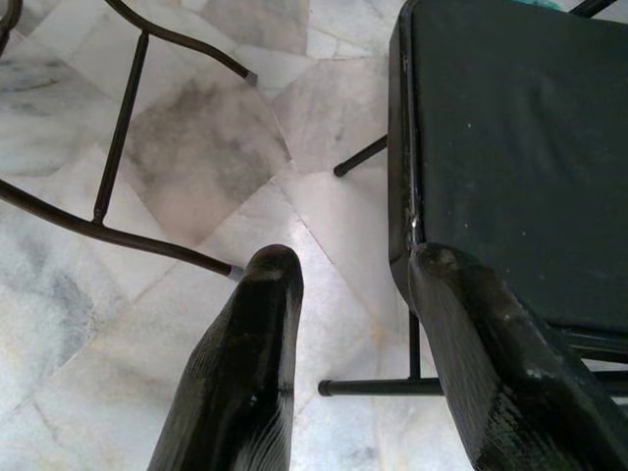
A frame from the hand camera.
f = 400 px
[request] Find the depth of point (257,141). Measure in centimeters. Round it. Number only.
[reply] 83
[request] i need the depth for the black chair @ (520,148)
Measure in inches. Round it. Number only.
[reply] 13
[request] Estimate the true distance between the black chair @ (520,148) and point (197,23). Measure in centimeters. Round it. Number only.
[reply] 89
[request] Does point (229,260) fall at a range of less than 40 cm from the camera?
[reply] No
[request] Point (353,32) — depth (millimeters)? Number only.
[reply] 980
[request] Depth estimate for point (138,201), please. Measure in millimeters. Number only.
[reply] 752
